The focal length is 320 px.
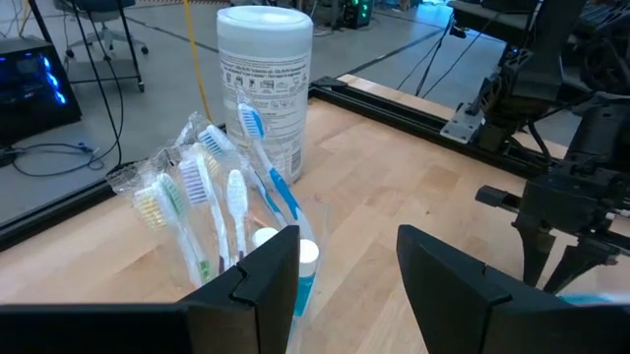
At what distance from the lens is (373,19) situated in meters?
5.099

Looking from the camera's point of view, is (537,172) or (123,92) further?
(123,92)

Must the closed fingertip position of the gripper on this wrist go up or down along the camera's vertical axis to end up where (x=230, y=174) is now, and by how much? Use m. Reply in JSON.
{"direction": "up", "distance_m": 0.023}

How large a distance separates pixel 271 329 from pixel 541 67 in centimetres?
53.1

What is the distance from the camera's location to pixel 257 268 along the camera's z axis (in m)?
0.073

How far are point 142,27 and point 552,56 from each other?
14.982 feet

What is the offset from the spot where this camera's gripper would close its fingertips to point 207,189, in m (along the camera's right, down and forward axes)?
(-0.078, -0.013, 0.087)

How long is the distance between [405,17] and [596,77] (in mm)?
5687

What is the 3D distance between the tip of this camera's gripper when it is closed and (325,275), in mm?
247

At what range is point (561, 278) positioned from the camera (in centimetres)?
30.8

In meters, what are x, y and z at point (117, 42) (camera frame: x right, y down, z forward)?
(-1.975, -1.357, 3.117)

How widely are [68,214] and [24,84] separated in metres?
2.136

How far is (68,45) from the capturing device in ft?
9.104

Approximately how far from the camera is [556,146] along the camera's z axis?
616mm

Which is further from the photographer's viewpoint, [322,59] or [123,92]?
[322,59]

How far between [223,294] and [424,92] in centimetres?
323.4

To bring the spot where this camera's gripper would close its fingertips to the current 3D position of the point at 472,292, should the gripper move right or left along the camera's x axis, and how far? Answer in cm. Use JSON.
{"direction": "right", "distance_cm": 2.1}

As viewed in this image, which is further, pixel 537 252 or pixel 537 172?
pixel 537 172

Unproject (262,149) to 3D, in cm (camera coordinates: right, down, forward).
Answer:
(-4.7, -2.6, 27.1)

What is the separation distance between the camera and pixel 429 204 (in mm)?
449

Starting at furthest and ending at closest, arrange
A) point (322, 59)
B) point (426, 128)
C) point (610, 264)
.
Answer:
point (322, 59) > point (426, 128) > point (610, 264)

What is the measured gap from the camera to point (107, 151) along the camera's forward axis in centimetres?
187.6

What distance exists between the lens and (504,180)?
20.12 inches

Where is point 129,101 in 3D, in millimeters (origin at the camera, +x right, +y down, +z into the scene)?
(-1421, -592, 2390)

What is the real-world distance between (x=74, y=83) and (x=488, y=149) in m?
2.924

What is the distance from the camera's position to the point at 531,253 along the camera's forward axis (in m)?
0.328

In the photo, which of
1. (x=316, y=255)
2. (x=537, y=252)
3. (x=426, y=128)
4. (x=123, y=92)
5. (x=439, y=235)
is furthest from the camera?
(x=123, y=92)
